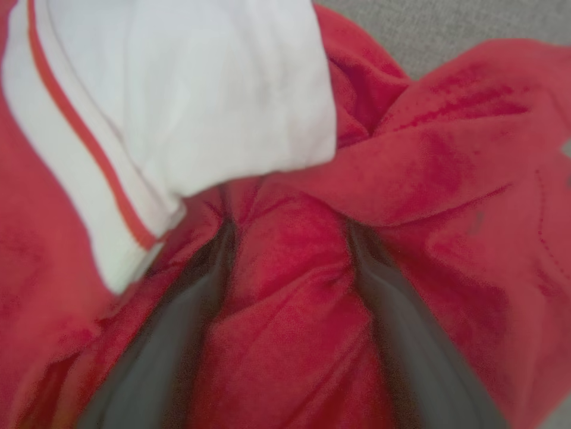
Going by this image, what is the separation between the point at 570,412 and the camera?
0.301 feet

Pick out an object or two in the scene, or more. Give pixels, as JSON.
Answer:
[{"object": "white sleeve", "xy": [193, 90]}]

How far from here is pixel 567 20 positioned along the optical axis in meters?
0.090

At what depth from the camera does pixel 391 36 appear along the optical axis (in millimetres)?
99

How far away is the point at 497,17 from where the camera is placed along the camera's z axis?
0.094m
